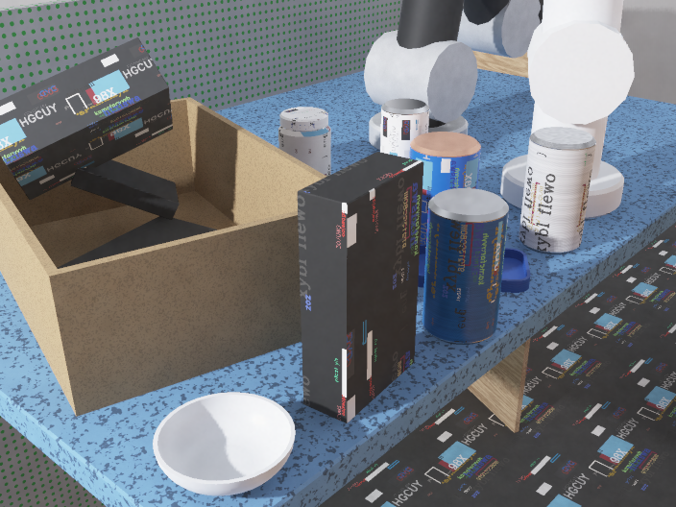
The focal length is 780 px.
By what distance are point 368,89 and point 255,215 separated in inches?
14.82

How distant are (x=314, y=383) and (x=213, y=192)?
1.353 ft

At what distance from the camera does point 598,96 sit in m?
0.854

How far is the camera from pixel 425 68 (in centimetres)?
105.1

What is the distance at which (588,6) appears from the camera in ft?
2.734

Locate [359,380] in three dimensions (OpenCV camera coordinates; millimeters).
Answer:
(16, 94, 579)

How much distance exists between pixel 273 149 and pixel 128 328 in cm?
26.4

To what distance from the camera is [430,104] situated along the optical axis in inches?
41.97

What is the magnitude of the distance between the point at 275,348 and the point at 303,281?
0.446 feet

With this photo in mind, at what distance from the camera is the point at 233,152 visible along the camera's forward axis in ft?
2.805

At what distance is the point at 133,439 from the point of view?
0.566m

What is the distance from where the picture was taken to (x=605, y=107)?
0.858m

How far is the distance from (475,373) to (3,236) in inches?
17.22

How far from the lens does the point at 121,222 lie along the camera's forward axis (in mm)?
905

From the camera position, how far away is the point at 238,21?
1301 mm

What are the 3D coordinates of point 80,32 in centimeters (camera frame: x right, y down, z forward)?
(-35.9, -30.8, 109.7)

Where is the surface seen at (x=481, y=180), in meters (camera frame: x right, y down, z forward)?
(0.188, -0.096, 1.030)

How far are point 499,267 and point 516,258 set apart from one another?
0.559 ft
